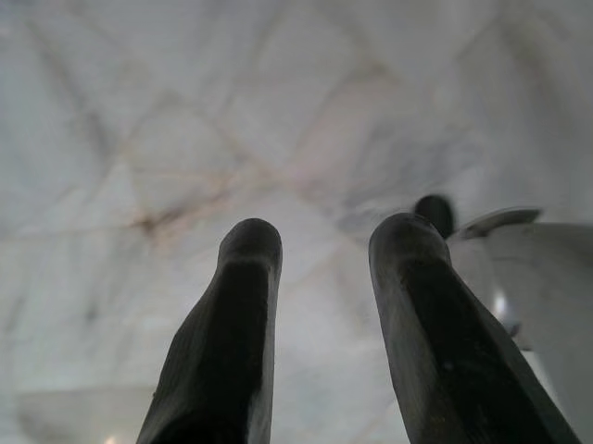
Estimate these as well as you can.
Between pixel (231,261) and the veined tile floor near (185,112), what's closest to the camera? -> Pixel (231,261), by the look of it.
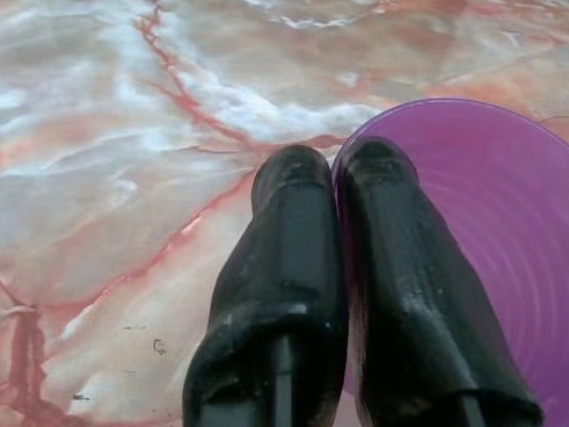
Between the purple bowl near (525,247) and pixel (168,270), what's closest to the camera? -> The purple bowl near (525,247), by the look of it.
